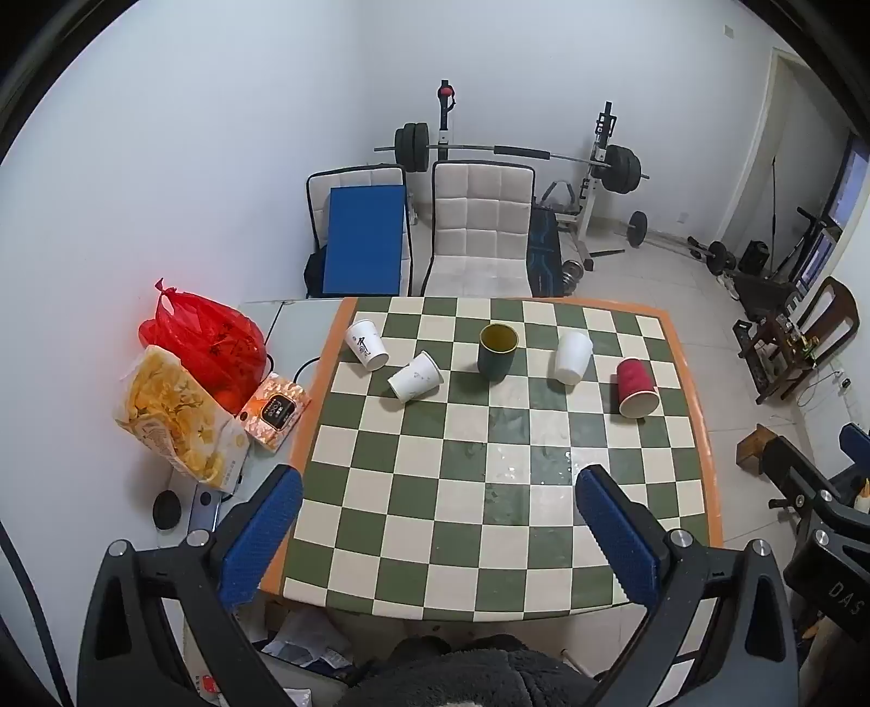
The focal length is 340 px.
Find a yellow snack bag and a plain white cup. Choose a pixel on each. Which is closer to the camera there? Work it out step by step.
Yellow snack bag: at (164, 408), depth ≈ 38.7 cm
Plain white cup: at (364, 340), depth ≈ 66.5 cm
Depths: 38.7 < 66.5
Closer to the camera: yellow snack bag
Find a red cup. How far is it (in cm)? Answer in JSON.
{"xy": [639, 398], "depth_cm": 57.0}
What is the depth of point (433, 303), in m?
0.808
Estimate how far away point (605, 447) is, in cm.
58.3
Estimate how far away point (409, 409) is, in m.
0.643
